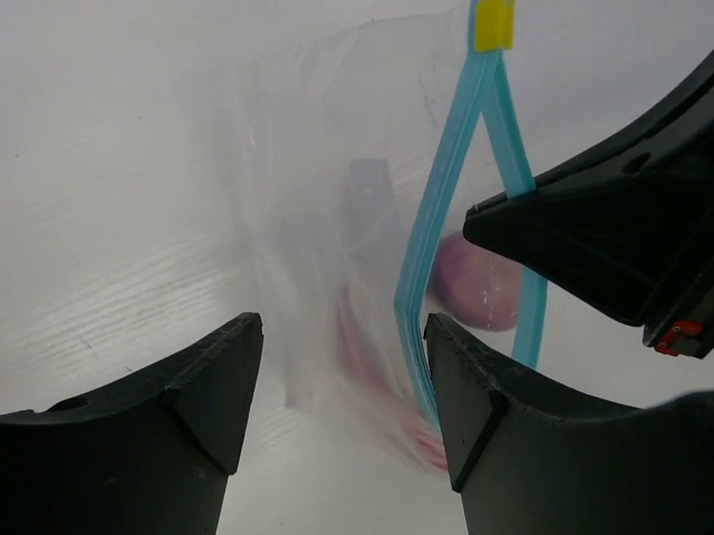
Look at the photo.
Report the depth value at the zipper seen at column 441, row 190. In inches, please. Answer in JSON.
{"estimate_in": 6.5}
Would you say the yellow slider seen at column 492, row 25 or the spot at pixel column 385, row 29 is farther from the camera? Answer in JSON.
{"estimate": "spot at pixel column 385, row 29"}
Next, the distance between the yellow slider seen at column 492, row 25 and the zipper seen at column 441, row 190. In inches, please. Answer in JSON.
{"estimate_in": 2.2}
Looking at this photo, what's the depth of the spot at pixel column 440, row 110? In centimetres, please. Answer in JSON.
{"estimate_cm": 33.6}
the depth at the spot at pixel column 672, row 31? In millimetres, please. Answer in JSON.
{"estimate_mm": 391}
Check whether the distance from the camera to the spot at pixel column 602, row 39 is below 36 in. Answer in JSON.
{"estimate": true}
